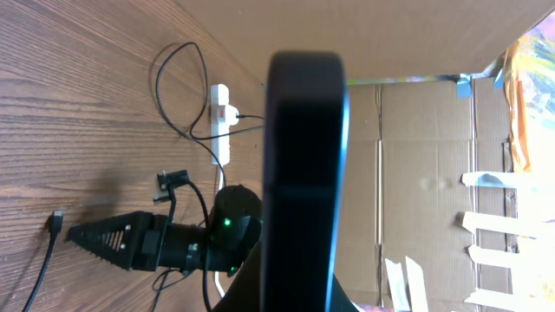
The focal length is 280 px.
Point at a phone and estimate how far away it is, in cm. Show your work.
Location: (303, 174)
Edges: (263, 181), (341, 183)
Apparent size = √((341 - 263)² + (183 - 181)²) = 78 px
Real size ≈ 1.4 cm
Depth = focal length · real size / apparent size = 280 · 1.4 / 78 = 5.0 cm
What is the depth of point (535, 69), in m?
0.940
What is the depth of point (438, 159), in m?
0.997
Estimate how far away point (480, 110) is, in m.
0.973
